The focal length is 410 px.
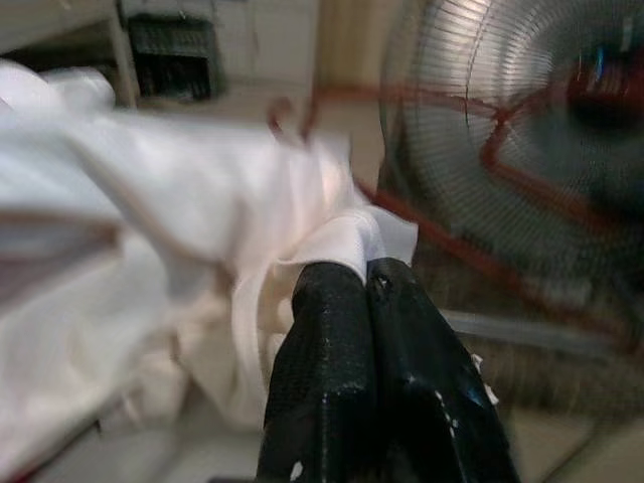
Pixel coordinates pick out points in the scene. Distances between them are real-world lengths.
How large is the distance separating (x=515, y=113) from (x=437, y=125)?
0.086 m

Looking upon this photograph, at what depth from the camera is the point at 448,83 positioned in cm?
45.4

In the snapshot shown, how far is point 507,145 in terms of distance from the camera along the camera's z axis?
47.7cm

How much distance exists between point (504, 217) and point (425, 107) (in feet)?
0.597

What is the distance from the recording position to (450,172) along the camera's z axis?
1.657ft

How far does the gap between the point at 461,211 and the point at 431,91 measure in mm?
161

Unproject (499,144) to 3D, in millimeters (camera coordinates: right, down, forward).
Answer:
(203, -114, 478)

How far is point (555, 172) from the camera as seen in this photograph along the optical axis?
48.8 centimetres

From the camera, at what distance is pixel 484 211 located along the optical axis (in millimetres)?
530

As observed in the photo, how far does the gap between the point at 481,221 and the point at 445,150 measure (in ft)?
0.384

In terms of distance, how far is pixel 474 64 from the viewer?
0.443 metres

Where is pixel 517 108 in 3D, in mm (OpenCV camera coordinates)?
(214, -150, 457)

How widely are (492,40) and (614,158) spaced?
7.88 inches

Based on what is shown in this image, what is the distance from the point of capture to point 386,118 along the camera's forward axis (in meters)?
0.514

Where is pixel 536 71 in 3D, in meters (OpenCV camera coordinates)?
(0.227, -0.183, 0.439)

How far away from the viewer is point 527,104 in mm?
454

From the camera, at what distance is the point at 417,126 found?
48.7 centimetres

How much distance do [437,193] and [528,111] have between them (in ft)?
0.456
